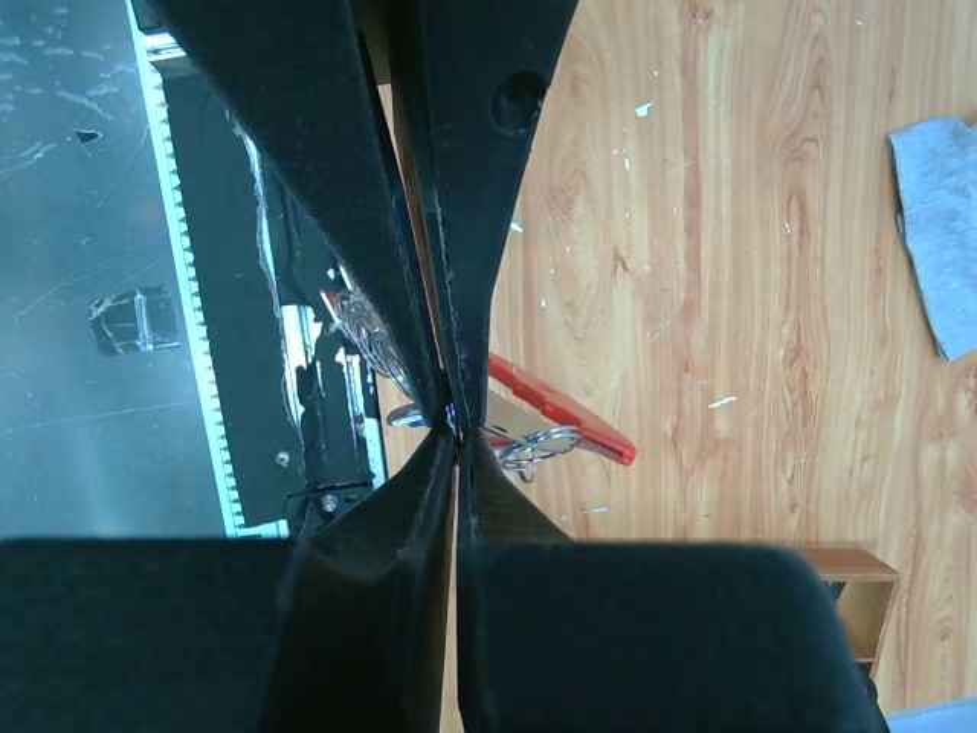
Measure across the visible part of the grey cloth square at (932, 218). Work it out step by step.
True span ≈ 17.8 cm
Edges: (932, 119), (932, 329)
Span in the image = 329 - 119 = 210 px
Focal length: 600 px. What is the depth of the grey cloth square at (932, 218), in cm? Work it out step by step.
Depth = focal length × true span / span in the image = 600 × 17.8 / 210 = 50.9 cm
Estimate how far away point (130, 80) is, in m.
0.39
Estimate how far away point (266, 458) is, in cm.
46.3
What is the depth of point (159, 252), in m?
0.42
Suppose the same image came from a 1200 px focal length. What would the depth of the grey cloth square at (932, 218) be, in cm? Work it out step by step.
Depth = focal length × true span / span in the image = 1200 × 17.8 / 210 = 101.7 cm
